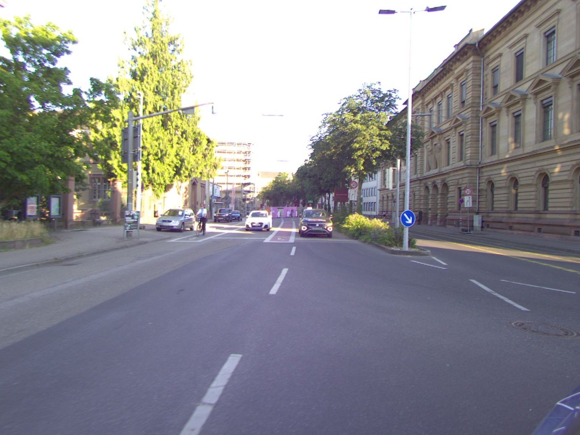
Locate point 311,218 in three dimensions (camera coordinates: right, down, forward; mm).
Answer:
(1134, 18, 21445)

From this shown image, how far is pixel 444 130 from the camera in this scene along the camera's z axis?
1704 inches

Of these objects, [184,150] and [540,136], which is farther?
[184,150]

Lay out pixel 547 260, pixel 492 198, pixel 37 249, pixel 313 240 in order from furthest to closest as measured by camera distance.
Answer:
pixel 492 198, pixel 313 240, pixel 547 260, pixel 37 249

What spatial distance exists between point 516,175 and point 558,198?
5504 millimetres

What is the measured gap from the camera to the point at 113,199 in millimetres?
26290

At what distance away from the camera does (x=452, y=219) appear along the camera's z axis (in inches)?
1558

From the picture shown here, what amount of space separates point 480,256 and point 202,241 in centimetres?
1127

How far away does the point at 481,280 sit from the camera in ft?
28.9

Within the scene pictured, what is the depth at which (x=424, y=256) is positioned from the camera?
13031 millimetres

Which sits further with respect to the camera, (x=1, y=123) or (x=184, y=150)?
(x=184, y=150)

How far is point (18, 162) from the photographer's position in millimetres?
11632

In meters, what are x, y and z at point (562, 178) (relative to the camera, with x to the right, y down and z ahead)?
(16.96, -2.34, 25.55)

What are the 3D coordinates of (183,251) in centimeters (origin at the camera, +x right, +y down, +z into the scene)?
(-378, 116, 1333)

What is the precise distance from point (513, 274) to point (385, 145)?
15.0 meters

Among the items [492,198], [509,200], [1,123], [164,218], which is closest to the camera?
[1,123]

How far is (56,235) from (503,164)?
106ft

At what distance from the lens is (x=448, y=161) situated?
42922mm

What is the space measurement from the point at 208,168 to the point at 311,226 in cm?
1770

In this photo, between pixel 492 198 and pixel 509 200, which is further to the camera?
pixel 492 198

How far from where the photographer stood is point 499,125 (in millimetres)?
33269

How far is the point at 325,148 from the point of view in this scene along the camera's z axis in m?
26.6

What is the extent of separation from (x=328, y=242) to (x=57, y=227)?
1456cm
